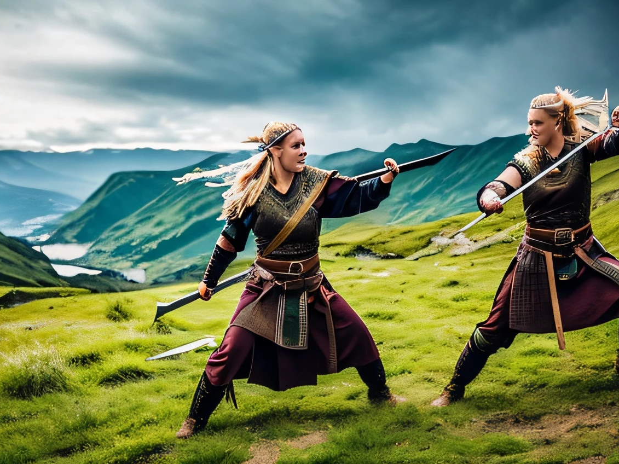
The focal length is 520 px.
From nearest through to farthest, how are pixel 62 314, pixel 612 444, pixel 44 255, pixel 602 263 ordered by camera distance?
pixel 612 444 → pixel 602 263 → pixel 62 314 → pixel 44 255

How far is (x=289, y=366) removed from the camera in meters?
4.18

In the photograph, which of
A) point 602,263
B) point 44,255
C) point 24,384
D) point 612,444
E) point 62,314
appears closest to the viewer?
point 612,444

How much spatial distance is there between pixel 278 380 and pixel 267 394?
1.09 metres

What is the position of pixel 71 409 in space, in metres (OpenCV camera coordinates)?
(-2.24, 1.67, 4.94)

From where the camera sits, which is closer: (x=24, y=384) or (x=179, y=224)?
(x=24, y=384)

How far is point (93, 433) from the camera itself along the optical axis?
4.48 m

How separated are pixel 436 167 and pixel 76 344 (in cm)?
1455

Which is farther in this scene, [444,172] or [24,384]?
[444,172]

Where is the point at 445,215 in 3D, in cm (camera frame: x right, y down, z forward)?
(424, -52, 1593)

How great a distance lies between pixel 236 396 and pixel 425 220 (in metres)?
12.2

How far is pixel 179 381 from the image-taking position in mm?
5606

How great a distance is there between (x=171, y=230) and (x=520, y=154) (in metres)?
15.9

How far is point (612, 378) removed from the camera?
431cm

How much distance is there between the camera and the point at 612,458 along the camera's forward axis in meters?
3.25

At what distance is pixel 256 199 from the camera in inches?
166

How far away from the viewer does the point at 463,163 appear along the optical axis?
17415 mm

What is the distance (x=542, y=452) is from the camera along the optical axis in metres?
3.53

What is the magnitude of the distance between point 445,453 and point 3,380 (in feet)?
14.6

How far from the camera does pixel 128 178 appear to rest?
19.4m

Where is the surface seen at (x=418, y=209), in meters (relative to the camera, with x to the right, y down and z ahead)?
(3.67, -0.76, 17.16)

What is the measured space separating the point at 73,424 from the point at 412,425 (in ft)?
9.67

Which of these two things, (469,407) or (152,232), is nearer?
(469,407)
